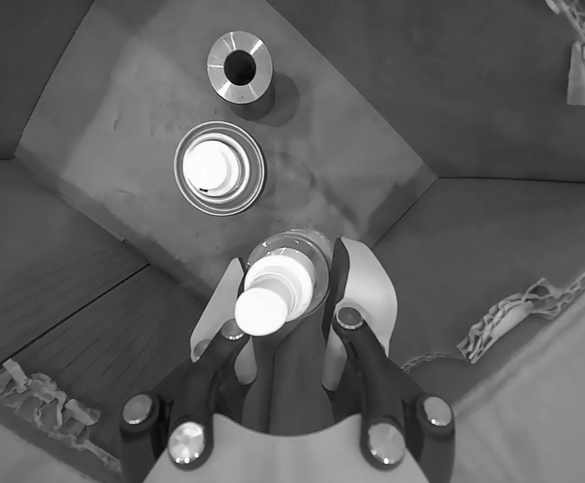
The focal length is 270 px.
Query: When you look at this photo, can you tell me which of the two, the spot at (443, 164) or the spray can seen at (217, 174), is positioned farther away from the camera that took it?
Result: The spot at (443, 164) is the farther one.
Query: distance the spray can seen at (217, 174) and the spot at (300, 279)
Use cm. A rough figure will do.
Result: Just about 7 cm.
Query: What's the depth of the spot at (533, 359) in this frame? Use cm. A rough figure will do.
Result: 9 cm from the camera.
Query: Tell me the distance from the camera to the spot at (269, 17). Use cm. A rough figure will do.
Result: 19 cm.
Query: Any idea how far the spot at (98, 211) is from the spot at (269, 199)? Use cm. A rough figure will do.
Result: They're about 15 cm apart.
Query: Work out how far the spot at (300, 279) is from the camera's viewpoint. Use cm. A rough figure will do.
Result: About 9 cm.
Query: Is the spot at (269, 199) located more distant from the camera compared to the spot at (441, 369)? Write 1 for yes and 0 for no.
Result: 1
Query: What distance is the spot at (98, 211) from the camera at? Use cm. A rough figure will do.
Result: About 23 cm.
